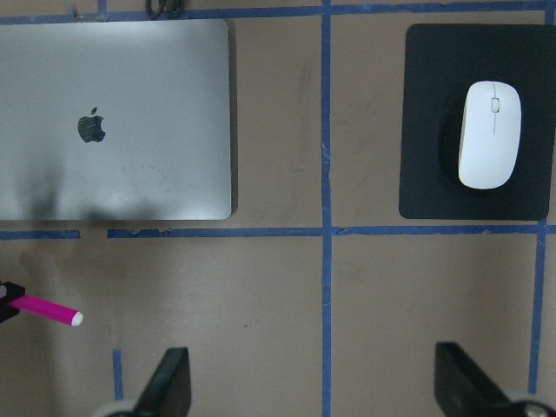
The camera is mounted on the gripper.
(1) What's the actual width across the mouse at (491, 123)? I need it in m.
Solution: About 0.060 m
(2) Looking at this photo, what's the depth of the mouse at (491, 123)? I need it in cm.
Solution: About 40.9 cm
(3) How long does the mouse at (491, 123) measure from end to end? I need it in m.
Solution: About 0.109 m
